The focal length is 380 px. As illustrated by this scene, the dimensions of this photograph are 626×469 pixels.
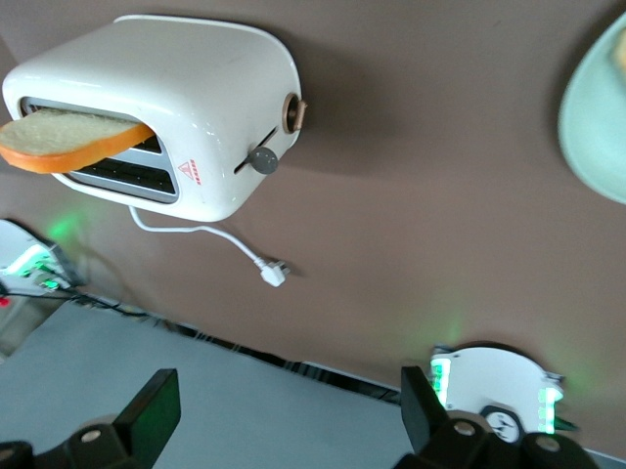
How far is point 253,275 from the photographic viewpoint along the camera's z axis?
0.660 metres

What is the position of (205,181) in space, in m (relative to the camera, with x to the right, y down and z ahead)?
(-0.088, -0.043, 0.297)

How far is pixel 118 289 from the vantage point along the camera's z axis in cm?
91.4

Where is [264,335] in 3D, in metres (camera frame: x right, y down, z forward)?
(-0.113, 0.215, 0.804)

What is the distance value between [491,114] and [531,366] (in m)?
0.392

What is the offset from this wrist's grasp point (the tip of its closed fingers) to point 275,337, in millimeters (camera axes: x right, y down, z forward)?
(-79, 162, 635)

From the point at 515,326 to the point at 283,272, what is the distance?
35.0 centimetres

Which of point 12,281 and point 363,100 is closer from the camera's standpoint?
point 363,100

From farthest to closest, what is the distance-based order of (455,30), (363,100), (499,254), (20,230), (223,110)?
(20,230)
(499,254)
(363,100)
(455,30)
(223,110)

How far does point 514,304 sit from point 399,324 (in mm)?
181

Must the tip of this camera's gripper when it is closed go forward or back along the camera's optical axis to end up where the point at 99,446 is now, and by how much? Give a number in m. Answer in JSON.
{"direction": "back", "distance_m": 0.065}

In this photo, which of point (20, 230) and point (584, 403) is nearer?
point (584, 403)

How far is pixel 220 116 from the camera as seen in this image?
10.96 inches

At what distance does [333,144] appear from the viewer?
426mm

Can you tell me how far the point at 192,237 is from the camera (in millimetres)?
651

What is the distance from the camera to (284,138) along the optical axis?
0.371 metres

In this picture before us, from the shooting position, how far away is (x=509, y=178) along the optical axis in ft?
1.242

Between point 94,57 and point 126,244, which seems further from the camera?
point 126,244

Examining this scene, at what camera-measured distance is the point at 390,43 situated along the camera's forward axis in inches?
13.12

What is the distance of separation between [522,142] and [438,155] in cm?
7.8

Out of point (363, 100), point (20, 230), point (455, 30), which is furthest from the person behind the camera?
point (20, 230)

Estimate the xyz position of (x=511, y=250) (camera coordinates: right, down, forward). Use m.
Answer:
(0.225, 0.018, 0.437)

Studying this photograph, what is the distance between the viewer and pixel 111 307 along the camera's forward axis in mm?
993

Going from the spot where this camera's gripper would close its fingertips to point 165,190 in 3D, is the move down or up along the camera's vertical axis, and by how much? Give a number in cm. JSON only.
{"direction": "up", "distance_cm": 9.4}

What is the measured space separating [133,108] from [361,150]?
0.234 meters

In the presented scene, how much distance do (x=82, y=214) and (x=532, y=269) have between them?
2.540 ft

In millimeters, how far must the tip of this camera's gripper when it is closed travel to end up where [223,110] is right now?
202
